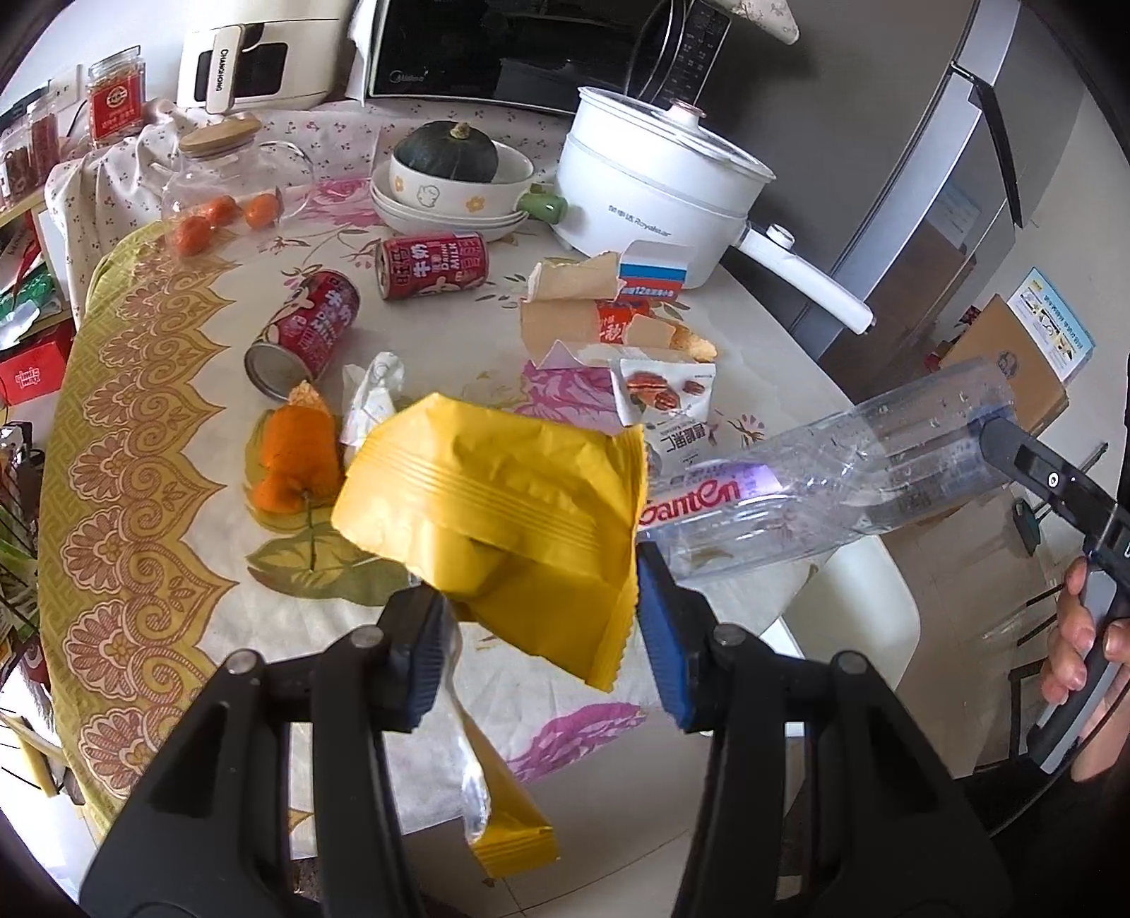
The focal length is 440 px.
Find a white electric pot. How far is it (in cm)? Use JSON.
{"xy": [657, 191], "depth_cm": 34.7}
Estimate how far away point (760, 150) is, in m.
0.556
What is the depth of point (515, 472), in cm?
10.3
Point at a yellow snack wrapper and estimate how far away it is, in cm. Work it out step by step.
Position in the image: (495, 523)
Opposite edges: (473, 621), (510, 413)
Apparent size = sqrt((510 - 473)^2 + (621 - 413)^2) = 211 px
Real size ≈ 5.2 cm
Depth = focal length * real size / apparent size = 440 * 5.2 / 211 = 10.8 cm
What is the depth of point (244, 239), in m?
0.327
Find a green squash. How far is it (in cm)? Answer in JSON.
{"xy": [450, 153], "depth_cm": 32.7}
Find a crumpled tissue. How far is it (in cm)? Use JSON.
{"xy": [371, 396], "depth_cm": 21.3}
